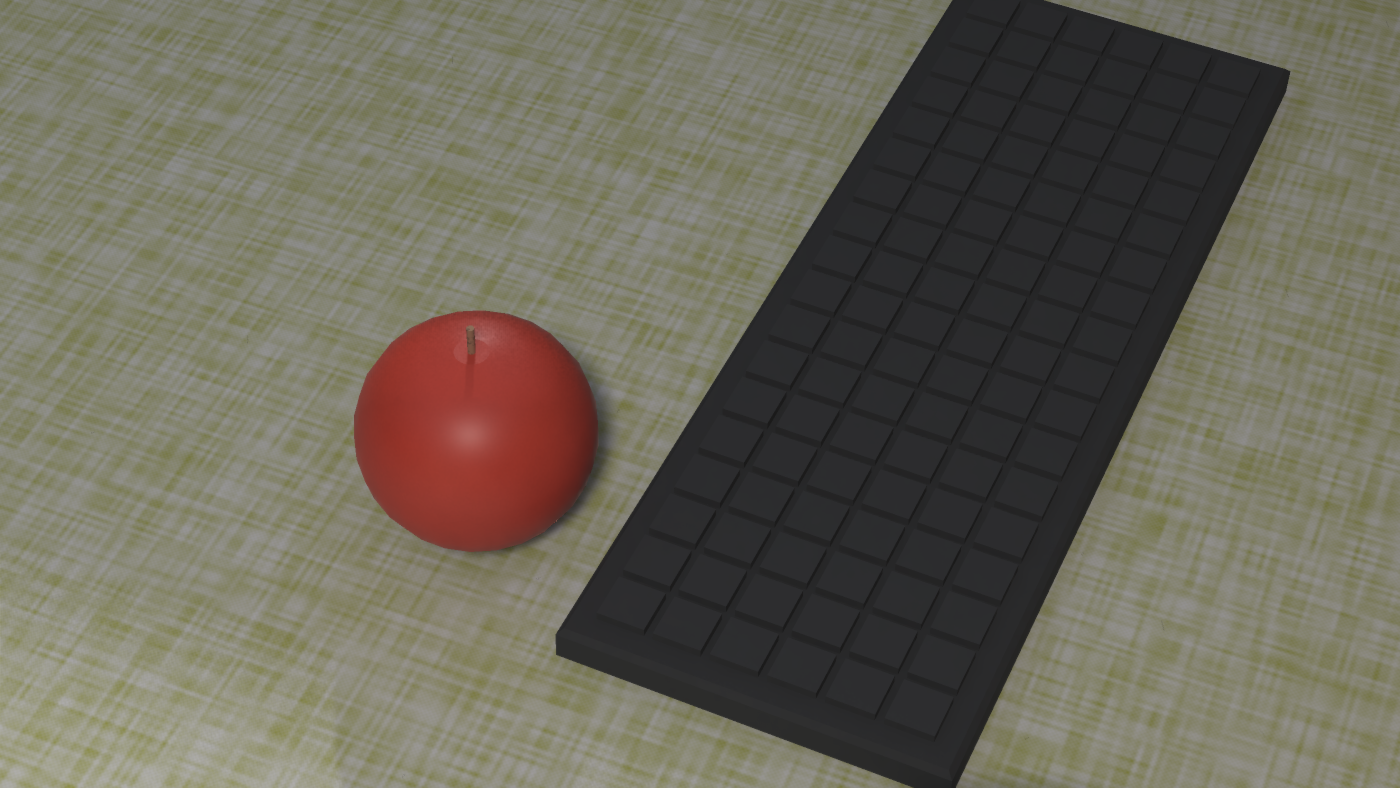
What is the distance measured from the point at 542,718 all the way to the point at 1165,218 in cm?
29.9

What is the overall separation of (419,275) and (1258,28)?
0.346 meters

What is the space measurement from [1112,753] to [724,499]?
0.147 metres

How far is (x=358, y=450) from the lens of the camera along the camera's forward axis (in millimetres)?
867

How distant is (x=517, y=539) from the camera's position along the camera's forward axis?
0.868 m

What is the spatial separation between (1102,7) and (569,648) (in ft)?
1.252

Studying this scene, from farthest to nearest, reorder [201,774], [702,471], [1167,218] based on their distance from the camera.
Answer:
1. [1167,218]
2. [702,471]
3. [201,774]

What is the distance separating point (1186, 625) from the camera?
875 millimetres

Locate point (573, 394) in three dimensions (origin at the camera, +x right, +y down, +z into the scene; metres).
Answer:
(-0.039, 0.000, 0.861)

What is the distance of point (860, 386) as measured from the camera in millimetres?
925

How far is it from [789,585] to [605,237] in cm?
18.5

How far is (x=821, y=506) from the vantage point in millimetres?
884

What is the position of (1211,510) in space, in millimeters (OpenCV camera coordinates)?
(167, 38, 908)

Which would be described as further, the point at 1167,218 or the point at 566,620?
the point at 1167,218

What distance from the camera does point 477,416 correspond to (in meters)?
0.843

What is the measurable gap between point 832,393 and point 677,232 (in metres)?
0.109

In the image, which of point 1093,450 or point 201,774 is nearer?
point 201,774

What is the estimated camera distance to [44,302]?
96.7 cm

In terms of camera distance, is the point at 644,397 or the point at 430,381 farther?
the point at 644,397

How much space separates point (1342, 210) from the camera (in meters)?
1.009

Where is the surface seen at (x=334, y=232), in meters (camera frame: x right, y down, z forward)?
(-0.130, -0.058, 0.993)

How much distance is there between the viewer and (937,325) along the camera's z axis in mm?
941

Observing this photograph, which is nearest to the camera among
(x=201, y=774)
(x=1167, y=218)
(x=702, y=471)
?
(x=201, y=774)
